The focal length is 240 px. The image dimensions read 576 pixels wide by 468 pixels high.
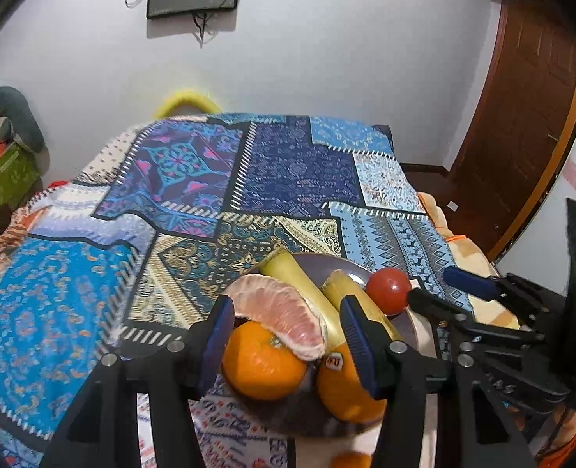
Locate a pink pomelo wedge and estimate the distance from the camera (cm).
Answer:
[283,310], 16.3 cm

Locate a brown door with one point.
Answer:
(522, 124)

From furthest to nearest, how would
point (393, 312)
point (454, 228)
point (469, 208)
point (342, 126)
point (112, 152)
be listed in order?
point (469, 208) → point (454, 228) → point (342, 126) → point (112, 152) → point (393, 312)

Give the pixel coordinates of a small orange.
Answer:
[349, 467]

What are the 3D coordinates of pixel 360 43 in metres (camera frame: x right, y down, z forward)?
(0.385, -1.018, 0.933)

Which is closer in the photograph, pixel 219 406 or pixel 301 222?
pixel 219 406

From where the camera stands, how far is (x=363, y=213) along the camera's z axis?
0.356 metres

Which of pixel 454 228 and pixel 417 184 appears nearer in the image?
pixel 454 228

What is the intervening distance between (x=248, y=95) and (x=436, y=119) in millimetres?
1399

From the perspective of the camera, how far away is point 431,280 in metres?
0.267

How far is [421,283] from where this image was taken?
265mm

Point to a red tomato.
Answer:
(389, 290)

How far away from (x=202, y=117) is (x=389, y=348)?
1.718ft

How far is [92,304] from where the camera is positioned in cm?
17.7

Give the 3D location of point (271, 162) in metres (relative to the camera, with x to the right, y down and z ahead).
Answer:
(-0.029, -0.125, 0.407)

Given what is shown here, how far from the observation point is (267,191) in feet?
1.180

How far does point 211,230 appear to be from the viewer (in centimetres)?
29.2

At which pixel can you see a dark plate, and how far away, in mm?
[319,262], 259 mm

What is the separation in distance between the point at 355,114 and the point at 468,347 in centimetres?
145.0

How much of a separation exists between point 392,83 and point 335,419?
158.4 centimetres

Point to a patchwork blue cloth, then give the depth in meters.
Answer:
(279, 174), 0.388 meters

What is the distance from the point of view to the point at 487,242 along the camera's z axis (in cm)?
132.4

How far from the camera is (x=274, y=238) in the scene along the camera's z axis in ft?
0.981
